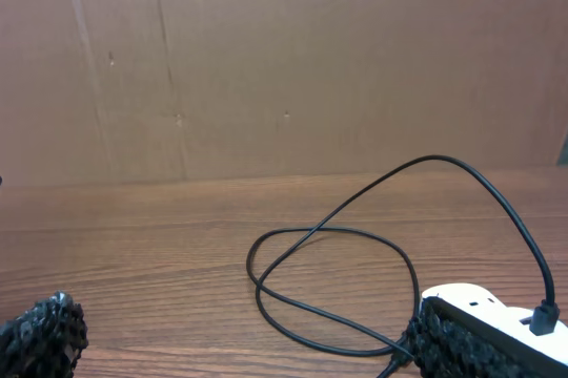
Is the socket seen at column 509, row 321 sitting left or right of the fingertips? right
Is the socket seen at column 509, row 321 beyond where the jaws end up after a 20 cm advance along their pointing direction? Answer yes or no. no
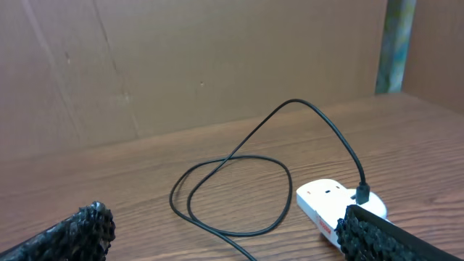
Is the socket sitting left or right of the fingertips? right
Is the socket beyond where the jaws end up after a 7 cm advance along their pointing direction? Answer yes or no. yes
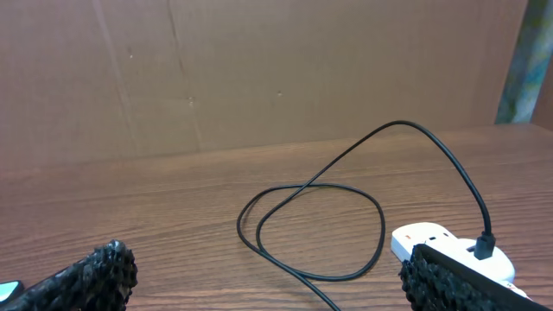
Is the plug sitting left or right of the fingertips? right
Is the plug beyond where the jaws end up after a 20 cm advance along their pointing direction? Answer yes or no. no
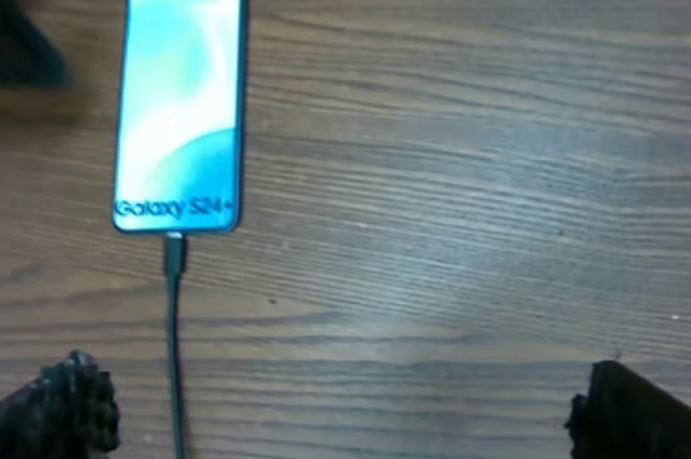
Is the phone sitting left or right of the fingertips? left
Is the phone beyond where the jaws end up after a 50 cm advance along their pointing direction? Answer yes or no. no
